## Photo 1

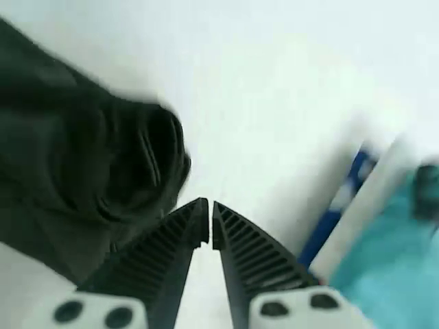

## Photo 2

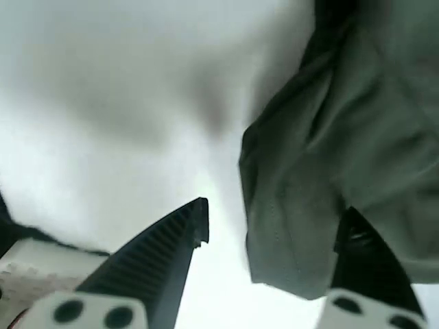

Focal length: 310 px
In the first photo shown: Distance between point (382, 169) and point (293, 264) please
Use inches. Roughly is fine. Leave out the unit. 6
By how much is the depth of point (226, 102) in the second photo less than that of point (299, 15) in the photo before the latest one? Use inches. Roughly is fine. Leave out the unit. 5
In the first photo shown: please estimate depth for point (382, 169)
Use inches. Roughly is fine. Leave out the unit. 9
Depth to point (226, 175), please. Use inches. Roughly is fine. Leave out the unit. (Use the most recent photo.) 6
